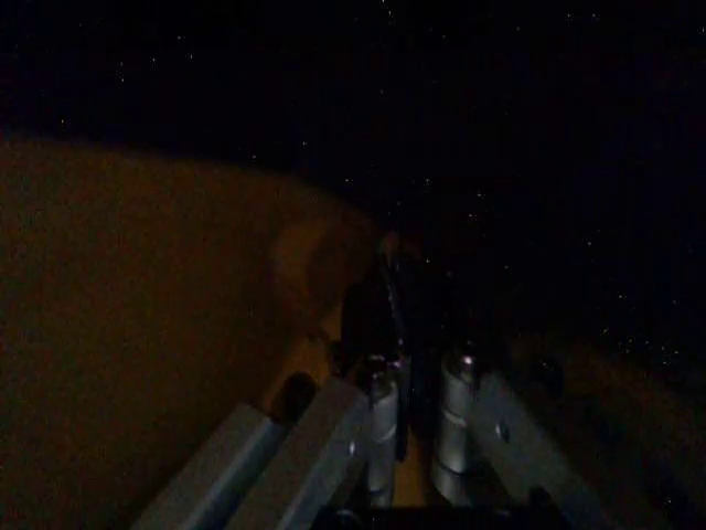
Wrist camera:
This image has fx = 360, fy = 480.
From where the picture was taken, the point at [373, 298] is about 11.7 cm away.
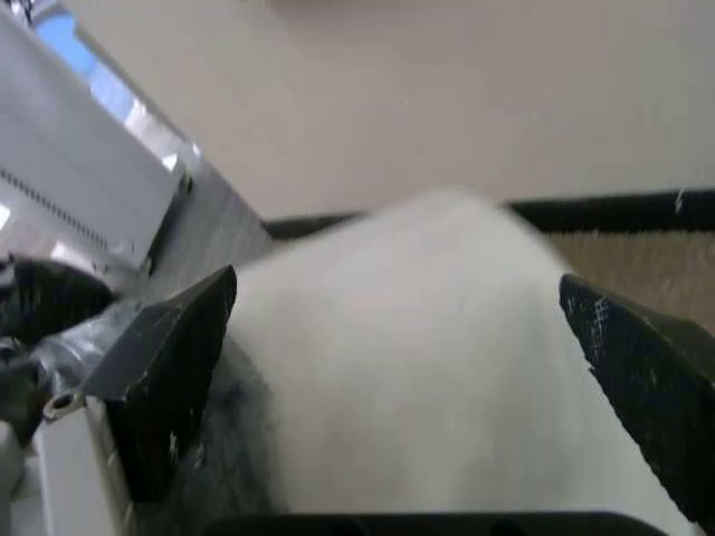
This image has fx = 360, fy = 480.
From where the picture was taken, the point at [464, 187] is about 55.1 cm away.
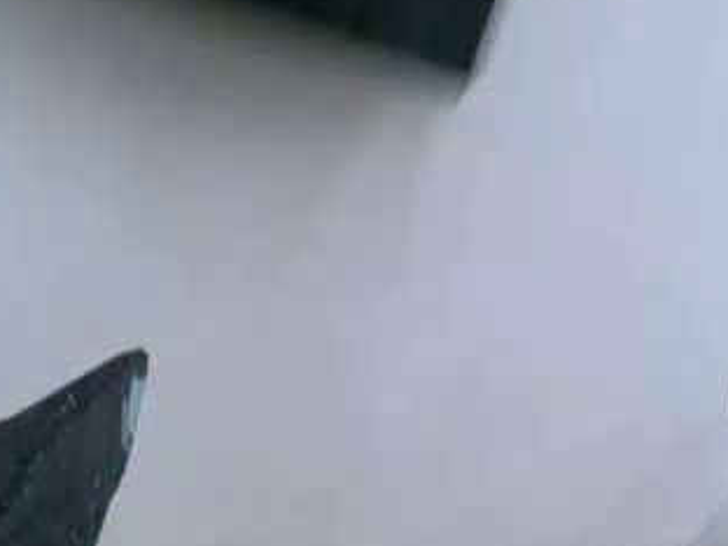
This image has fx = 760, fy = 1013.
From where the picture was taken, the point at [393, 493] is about 64.5 cm away.
